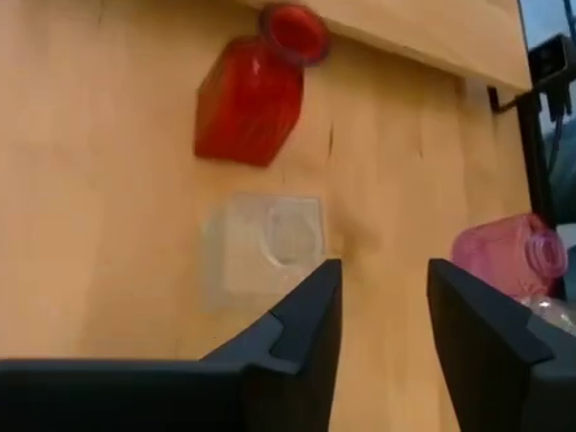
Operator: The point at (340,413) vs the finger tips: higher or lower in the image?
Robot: lower
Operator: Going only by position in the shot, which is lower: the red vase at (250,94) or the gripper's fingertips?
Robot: the gripper's fingertips
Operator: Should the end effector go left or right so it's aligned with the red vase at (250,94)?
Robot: left
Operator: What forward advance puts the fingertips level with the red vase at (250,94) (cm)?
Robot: 13
